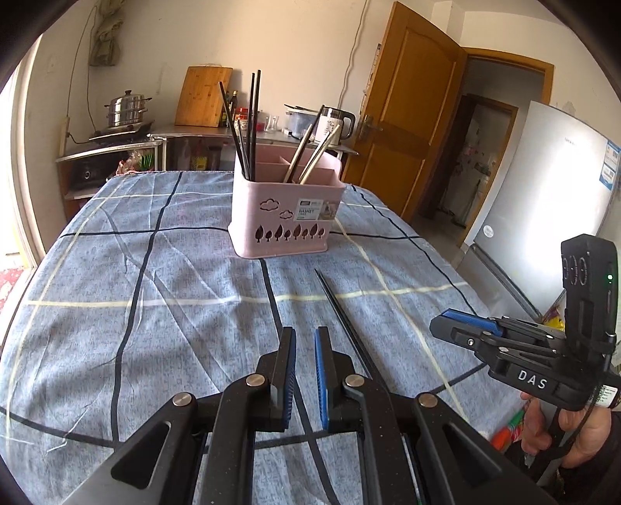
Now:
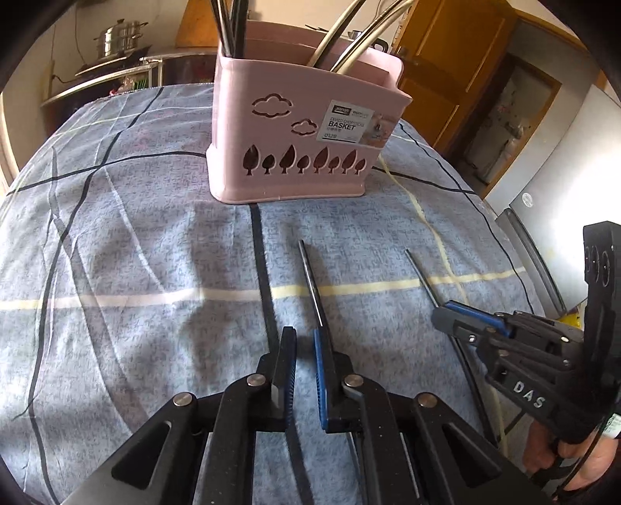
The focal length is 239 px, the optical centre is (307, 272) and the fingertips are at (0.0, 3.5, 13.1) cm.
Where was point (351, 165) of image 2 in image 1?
[315, 233]
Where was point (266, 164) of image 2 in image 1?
[267, 236]
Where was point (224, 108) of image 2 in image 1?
[245, 207]
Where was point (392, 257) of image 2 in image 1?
[343, 282]
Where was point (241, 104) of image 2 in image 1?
[254, 205]
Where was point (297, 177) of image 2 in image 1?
[285, 242]
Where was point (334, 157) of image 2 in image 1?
[304, 229]
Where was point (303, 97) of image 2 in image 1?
[284, 199]
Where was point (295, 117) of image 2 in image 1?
[281, 209]
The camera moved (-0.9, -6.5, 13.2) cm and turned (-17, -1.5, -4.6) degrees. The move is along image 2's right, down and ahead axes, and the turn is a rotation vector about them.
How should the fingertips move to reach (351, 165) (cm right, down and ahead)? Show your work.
Match in image 1: (315, 233)
Lens distortion: too large to triangulate
Estimated depth: about 19.1 cm
Right of the camera: about 3.8 cm
Down from the camera: about -9.3 cm
Offset = (right, down, depth) - fingertips = (3.8, -9.3, 19.1) - (0.0, 3.5, 13.1) = (3.8, -12.8, 6.0) cm
Between the fingers? no
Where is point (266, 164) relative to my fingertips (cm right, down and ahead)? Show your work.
Match in image 1: (267, 236)
Lens distortion: too large to triangulate
Estimated depth: about 16.2 cm
Right of the camera: about -3.0 cm
Down from the camera: about -8.0 cm
Offset = (right, down, depth) - fingertips = (-3.0, -8.0, 16.2) - (0.0, 3.5, 13.1) = (-3.0, -11.5, 3.1) cm
Between the fingers? no
